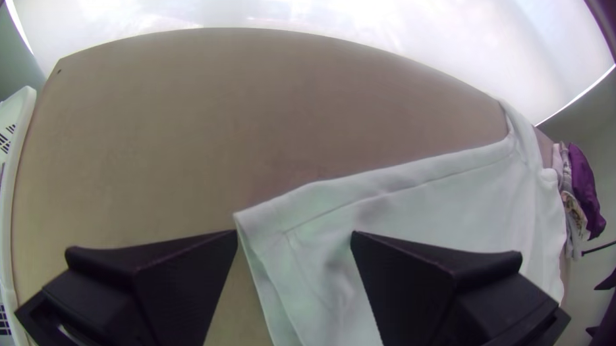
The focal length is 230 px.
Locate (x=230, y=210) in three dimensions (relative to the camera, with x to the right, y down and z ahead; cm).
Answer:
(-4.5, 2.2, 12.5)

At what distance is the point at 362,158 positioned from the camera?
0.516 feet

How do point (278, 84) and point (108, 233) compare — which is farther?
point (278, 84)

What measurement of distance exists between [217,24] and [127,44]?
96 millimetres

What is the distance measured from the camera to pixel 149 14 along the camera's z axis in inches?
5.70

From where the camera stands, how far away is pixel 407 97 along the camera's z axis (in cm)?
19.2

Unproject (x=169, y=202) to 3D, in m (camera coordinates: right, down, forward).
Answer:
(-0.082, 0.017, 0.117)

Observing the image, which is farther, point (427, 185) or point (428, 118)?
point (428, 118)

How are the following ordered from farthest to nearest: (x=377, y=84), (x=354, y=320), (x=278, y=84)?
(x=377, y=84) → (x=278, y=84) → (x=354, y=320)

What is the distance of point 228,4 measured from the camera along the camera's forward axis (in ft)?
0.548

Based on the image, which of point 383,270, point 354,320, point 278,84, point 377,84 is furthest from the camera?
point 377,84

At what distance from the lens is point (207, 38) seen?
0.162 metres

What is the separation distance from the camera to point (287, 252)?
0.125 m

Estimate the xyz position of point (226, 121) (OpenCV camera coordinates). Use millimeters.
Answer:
(-54, -35, 142)

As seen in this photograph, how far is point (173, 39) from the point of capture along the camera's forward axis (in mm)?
154

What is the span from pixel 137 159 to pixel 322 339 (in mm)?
166

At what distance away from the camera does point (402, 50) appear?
221 mm

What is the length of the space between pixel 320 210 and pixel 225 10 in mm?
204

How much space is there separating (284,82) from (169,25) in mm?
143

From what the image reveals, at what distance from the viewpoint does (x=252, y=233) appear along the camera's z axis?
0.406ft

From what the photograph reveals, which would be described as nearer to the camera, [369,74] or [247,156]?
[247,156]

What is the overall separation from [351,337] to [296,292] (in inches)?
2.02

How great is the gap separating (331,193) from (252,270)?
2.61 inches
